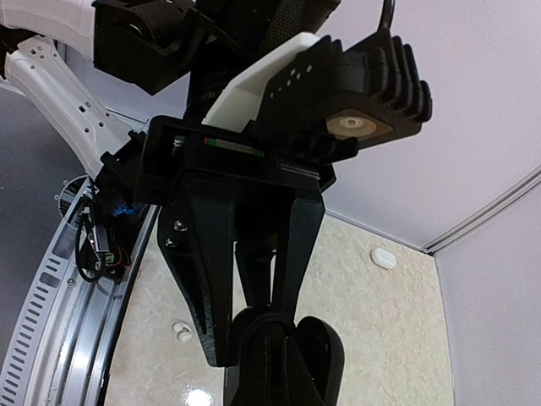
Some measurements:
- So how far away from us is the surface at (x=478, y=257) in this picture in m?
- The surface at (x=478, y=257) sits about 0.604m away.
- Which of these is closer to the viewer: the surface at (x=421, y=164) or the surface at (x=54, y=143)?
- The closer one is the surface at (x=54, y=143).
- Please compute the straight-line distance between the surface at (x=368, y=244) and the surface at (x=57, y=308). Report lengths in m.
- 0.594m
- For the surface at (x=409, y=155) and the surface at (x=57, y=308), which is farther from the camera?
- The surface at (x=409, y=155) lies farther out.
- Depth to the surface at (x=368, y=244), please. Report lengths in m.
- Approximately 0.615m.
